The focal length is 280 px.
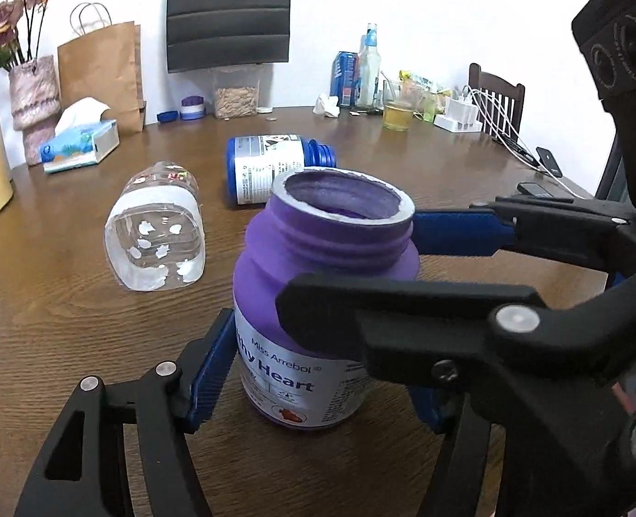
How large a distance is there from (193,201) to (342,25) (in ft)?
2.389

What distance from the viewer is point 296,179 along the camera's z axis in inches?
3.47

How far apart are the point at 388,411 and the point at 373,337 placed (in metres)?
0.107

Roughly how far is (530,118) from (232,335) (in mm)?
1710

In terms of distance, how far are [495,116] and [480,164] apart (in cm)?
56.7

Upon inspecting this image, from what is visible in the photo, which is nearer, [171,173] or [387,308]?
[387,308]

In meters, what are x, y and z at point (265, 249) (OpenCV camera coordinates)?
(-0.014, -0.002, 0.076)

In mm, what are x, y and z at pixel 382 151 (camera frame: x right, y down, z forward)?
(106, -172, 429)

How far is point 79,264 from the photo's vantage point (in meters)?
0.179

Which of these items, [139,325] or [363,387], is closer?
[363,387]

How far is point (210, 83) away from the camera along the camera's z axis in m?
0.552

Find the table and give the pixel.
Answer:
(62,338)

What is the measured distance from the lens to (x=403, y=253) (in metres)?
0.082

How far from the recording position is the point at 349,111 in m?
0.680

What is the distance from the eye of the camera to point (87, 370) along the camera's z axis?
117 millimetres

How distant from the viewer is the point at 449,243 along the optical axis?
0.103 m

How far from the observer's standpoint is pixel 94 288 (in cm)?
16.4

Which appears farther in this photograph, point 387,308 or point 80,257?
point 80,257
